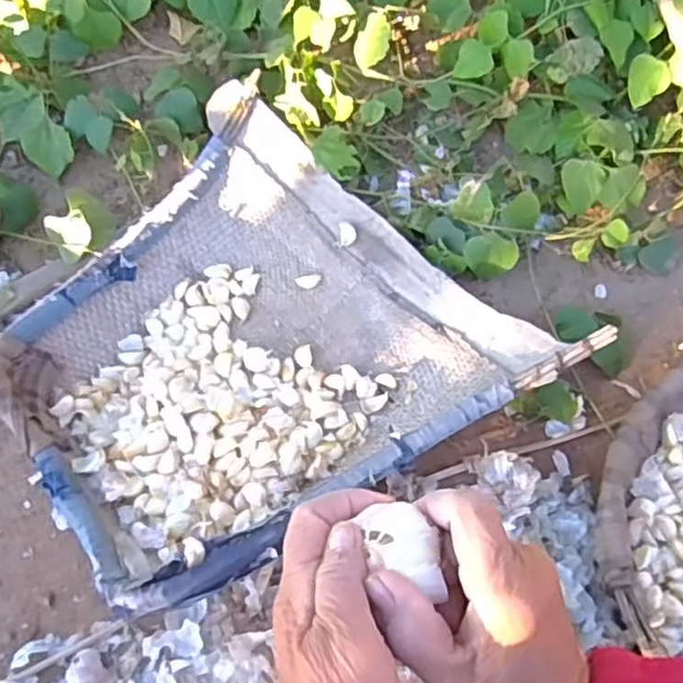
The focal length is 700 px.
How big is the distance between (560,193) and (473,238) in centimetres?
14.3

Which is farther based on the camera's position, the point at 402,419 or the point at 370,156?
the point at 370,156

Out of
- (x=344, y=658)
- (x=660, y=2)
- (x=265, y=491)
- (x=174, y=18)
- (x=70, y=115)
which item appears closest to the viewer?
(x=344, y=658)

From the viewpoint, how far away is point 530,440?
0.855 meters

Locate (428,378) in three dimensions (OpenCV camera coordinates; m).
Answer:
(0.106, 0.044, 0.848)

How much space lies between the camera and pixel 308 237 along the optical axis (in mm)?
954

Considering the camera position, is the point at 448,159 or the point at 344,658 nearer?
the point at 344,658

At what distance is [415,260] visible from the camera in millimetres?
909

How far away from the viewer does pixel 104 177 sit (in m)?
1.041

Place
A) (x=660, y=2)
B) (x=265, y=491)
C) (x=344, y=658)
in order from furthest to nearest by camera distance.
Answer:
(x=660, y=2)
(x=265, y=491)
(x=344, y=658)

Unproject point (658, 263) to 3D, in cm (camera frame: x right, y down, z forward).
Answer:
(43.0, -10.6, 93.6)

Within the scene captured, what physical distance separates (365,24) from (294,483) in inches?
26.25

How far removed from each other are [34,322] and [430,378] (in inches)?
18.64

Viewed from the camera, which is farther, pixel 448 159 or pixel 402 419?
pixel 448 159

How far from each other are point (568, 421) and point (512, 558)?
588 millimetres

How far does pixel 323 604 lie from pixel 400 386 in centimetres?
57.9

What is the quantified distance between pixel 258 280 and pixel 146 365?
18.2 cm

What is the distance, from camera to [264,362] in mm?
871

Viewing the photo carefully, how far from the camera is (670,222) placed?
0.967 metres

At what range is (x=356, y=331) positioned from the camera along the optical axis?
90.3 cm

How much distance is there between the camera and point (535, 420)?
859 mm

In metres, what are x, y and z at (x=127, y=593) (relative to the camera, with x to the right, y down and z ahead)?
(-0.199, 0.234, 0.670)

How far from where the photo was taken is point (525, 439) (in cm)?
85.5
